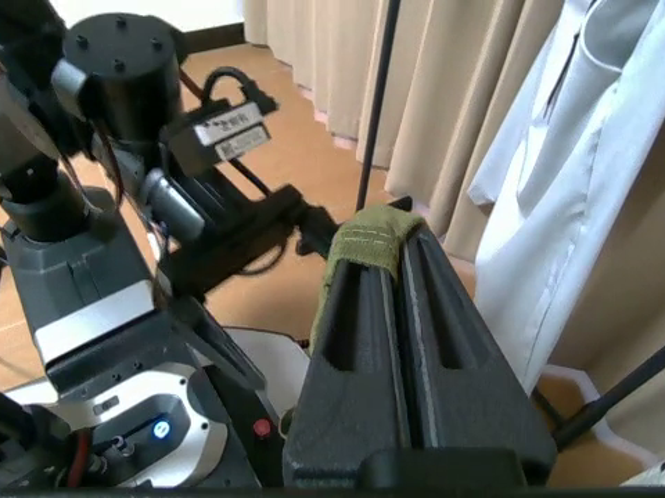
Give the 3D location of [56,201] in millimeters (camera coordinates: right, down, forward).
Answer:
(-346, -60, 575)

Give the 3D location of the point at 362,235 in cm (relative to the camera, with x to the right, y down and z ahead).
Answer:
(0.8, -0.3, 11.2)

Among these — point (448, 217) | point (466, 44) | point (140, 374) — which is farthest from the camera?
point (448, 217)

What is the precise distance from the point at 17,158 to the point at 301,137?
1110 millimetres

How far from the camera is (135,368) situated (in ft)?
1.761

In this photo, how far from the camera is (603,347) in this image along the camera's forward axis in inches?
37.10

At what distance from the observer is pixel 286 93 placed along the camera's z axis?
1.713 meters

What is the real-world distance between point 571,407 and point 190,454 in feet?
2.992

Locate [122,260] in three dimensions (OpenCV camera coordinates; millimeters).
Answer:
(-278, 16, 607)

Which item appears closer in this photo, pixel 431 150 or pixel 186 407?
pixel 186 407

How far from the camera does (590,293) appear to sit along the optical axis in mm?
909

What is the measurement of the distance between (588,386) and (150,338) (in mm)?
974

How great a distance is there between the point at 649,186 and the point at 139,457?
0.828m

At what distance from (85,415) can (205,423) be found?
0.405 feet

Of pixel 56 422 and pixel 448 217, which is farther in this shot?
pixel 448 217

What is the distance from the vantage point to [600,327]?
0.924 m

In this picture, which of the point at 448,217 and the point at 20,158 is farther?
the point at 448,217

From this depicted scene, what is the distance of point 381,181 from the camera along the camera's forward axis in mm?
1396

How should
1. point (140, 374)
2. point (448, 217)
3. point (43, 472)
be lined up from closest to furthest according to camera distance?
point (43, 472) → point (140, 374) → point (448, 217)

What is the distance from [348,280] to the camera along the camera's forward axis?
0.108 metres

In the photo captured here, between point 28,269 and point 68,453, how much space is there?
295mm

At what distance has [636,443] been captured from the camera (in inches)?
37.02

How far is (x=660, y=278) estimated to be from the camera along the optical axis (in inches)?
29.80
